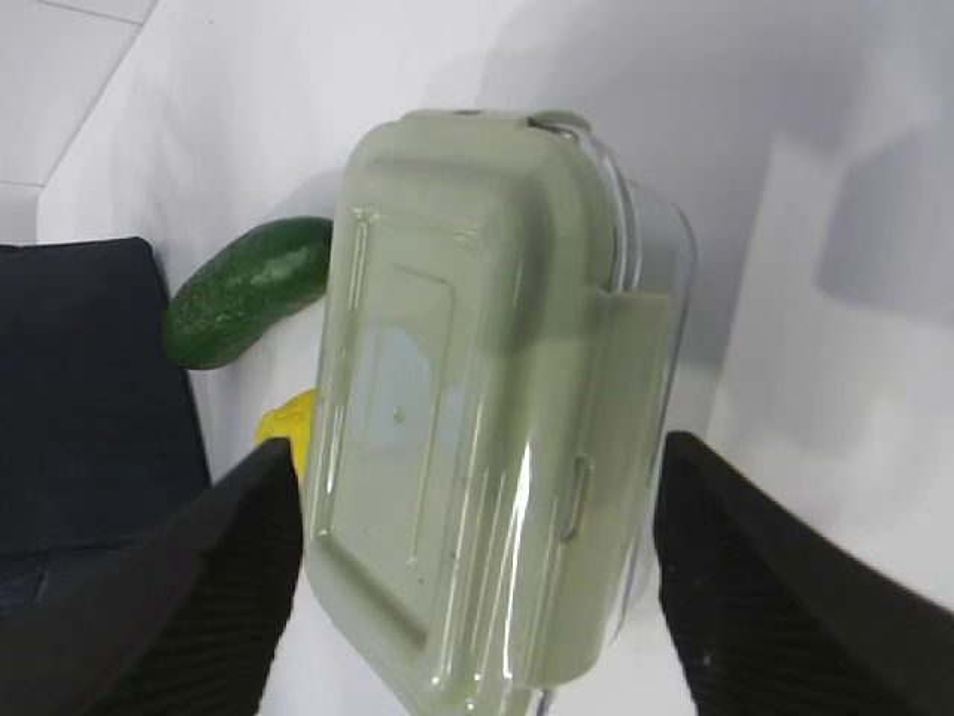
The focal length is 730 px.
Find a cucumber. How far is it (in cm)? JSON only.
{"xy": [270, 272], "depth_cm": 29.7}
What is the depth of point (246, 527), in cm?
9.5
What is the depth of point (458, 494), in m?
0.154
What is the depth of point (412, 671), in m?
0.168
